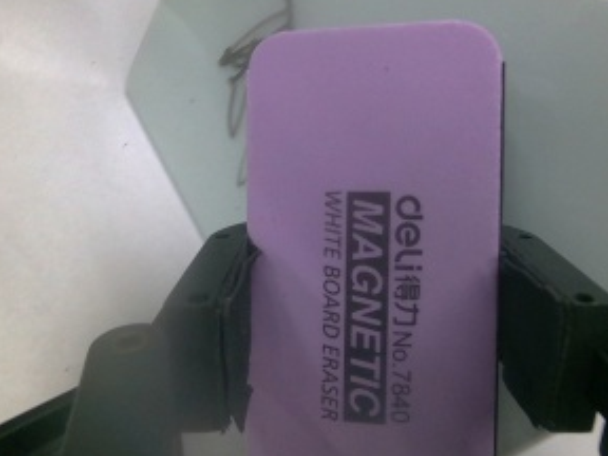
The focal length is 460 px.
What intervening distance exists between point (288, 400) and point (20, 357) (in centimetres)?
10.5

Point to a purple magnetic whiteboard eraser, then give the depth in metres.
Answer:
[372, 239], 0.077 metres

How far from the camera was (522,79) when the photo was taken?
3.99 inches

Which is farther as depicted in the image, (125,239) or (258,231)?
(125,239)

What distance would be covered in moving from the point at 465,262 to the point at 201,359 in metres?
0.044

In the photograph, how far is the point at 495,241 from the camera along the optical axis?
0.243 feet

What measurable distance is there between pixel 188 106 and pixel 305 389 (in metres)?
0.142

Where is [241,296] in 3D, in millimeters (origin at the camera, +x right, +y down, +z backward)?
(-10, 11, -76)

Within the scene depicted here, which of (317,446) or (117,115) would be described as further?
(117,115)

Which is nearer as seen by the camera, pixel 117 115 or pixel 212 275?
pixel 212 275

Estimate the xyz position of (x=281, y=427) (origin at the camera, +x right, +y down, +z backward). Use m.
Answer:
(-0.004, 0.035, -0.081)

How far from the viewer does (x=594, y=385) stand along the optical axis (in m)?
0.064

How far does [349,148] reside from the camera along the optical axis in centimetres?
8.0

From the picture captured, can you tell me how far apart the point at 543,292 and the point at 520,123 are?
0.051 m

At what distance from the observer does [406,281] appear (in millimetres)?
76

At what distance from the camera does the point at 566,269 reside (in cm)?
7.2

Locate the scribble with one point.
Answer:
(254, 32)

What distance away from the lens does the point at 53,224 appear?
0.174 m

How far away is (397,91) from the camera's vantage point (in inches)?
3.10
